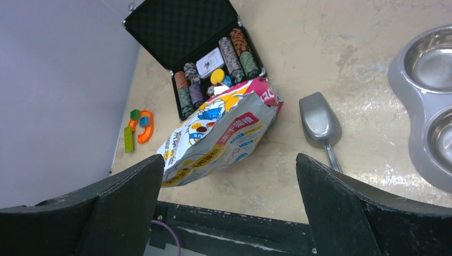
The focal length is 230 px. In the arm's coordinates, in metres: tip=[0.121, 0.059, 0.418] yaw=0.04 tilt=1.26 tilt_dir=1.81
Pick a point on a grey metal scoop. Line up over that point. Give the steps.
Grey metal scoop: pixel (319, 122)
Going straight down, the gripper lands at: (333, 209)
Gap right in the image: about 0.005 m, ignoring height (the point only appears left of the landing spot because of the viewpoint)
Gap up in the image: about 0.175 m
Image right, in the arm's axes = (cos(yaw), sin(yaw)) = (cos(0.04), sin(0.04)) = (0.999, 0.040)
Image up, in the arm's axes = (-sin(yaw), cos(yaw)) = (-0.040, 0.999)
Move = gap right * image right + gap up * image up = 0.005 * (0.999, 0.040) + 0.175 * (-0.040, 0.999) = (-0.002, 0.175) m
New position = tip + move = (0.121, 0.059) + (-0.002, 0.175) = (0.119, 0.234) m
Distance to move = sqrt((-0.002)^2 + 0.175^2) = 0.175 m
Lined up to begin with (within 0.02 m)? 0.175 >= 0.02, so no
